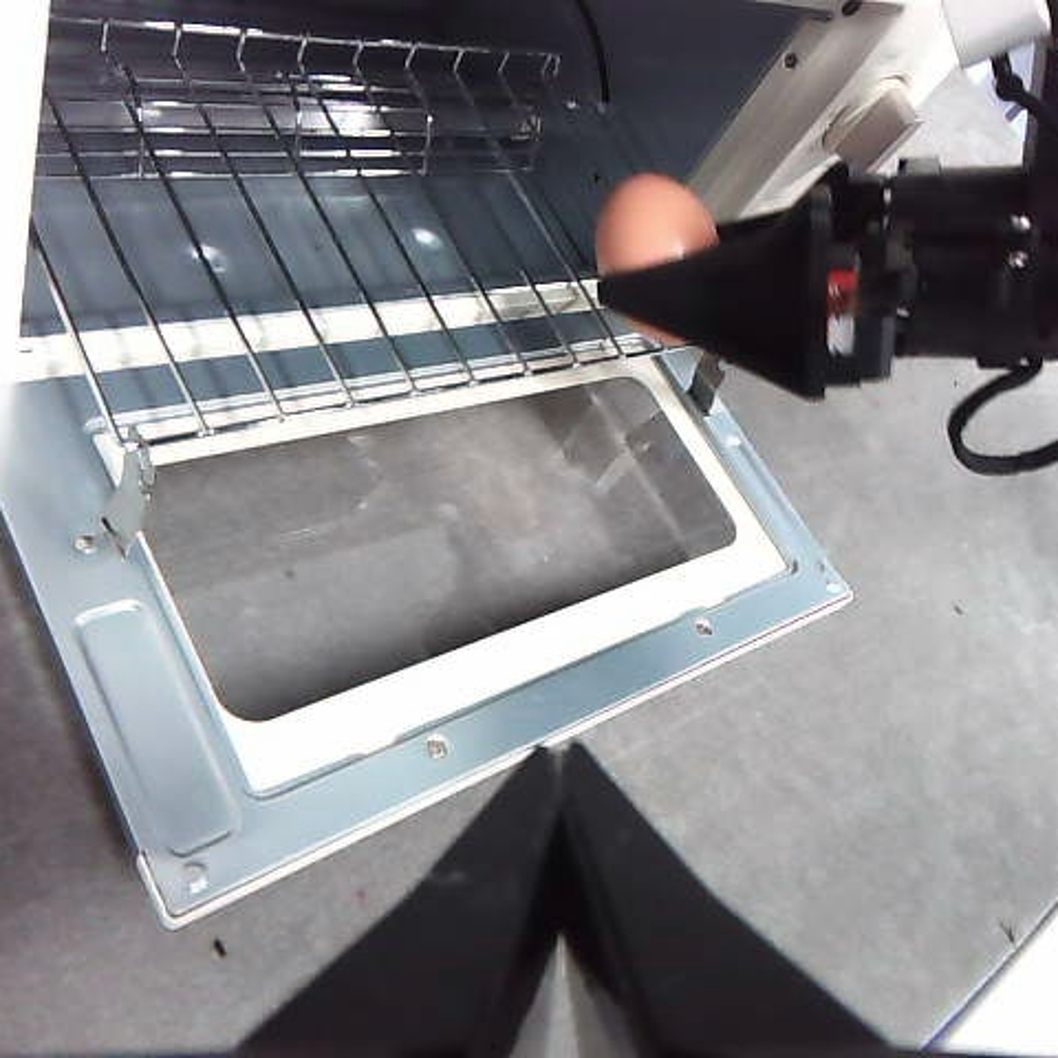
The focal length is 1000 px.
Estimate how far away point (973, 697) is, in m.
0.495
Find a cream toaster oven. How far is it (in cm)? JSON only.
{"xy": [371, 512], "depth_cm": 38.4}
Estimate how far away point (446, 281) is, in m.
0.437
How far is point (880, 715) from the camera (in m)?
0.459
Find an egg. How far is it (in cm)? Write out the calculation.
Pixel: (655, 221)
Endpoints: (596, 232), (703, 206)
Size in the image = sqrt((703 - 596)^2 + (232 - 206)^2) = 110 px
Real size ≈ 3.8 cm
Distance from the camera = focal length * real size / size in the image = 1000 * 3.8 / 110 = 34.5 cm
